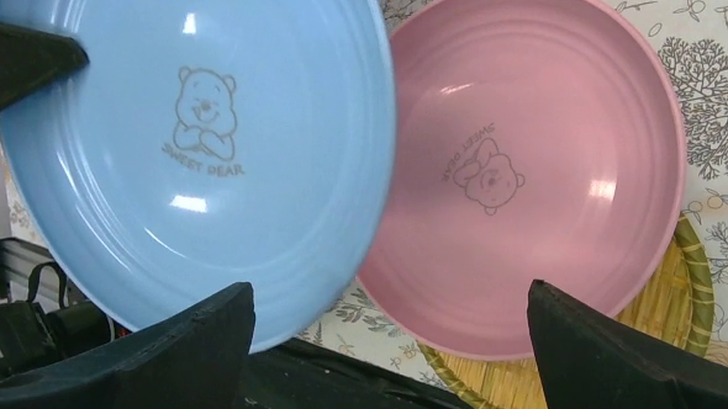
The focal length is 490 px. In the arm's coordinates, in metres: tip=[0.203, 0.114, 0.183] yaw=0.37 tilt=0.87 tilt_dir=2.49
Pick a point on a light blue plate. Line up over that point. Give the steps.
Light blue plate: at (217, 150)
Spot straight below the gripper: (529, 229)
Offset right in the picture ~ -0.095 m
Offset up in the picture ~ 0.042 m
Picture right, in the arm's axes = (cos(yaw), sin(yaw)) = (cos(0.37), sin(0.37)) = (0.932, 0.362)
Picture up, in the arm's axes = (-sin(yaw), cos(yaw)) = (-0.362, 0.932)
Move = offset right * picture right + offset up * picture up = -0.095 * (0.932, 0.362) + 0.042 * (-0.362, 0.932) = (-0.104, 0.005) m
Target = tip + move = (0.203, 0.114) + (-0.104, 0.005) = (0.099, 0.119) m
Length of the move = sqrt((-0.104)**2 + 0.005**2) = 0.104 m
Lined up already (within 0.02 m)? 0.104 >= 0.02, so no
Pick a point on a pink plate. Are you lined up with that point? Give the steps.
Pink plate: at (541, 159)
Spot straight below the gripper: (529, 229)
Offset right in the picture ~ 0.004 m
Offset up in the picture ~ 0.038 m
Picture right, in the arm's axes = (cos(yaw), sin(yaw)) = (cos(0.37), sin(0.37)) = (0.932, 0.362)
Picture up, in the arm's axes = (-sin(yaw), cos(yaw)) = (-0.362, 0.932)
Move = offset right * picture right + offset up * picture up = 0.004 * (0.932, 0.362) + 0.038 * (-0.362, 0.932) = (-0.010, 0.037) m
Target = tip + move = (0.203, 0.114) + (-0.010, 0.037) = (0.193, 0.151) m
Length of the move = sqrt((-0.010)**2 + 0.037**2) = 0.038 m
Lined up (within 0.02 m)? 0.038 >= 0.02, so no
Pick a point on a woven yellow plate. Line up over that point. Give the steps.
Woven yellow plate: at (673, 309)
Spot straight below the gripper: (529, 229)
Offset right in the picture ~ 0.072 m
Offset up in the picture ~ -0.039 m
Picture right, in the arm's axes = (cos(yaw), sin(yaw)) = (cos(0.37), sin(0.37)) = (0.932, 0.362)
Picture up, in the arm's axes = (-sin(yaw), cos(yaw)) = (-0.362, 0.932)
Move = offset right * picture right + offset up * picture up = 0.072 * (0.932, 0.362) + (-0.039) * (-0.362, 0.932) = (0.081, -0.010) m
Target = tip + move = (0.203, 0.114) + (0.081, -0.010) = (0.284, 0.104) m
Length of the move = sqrt(0.081**2 + (-0.010)**2) = 0.082 m
Lined up already (within 0.02 m)? 0.082 >= 0.02, so no
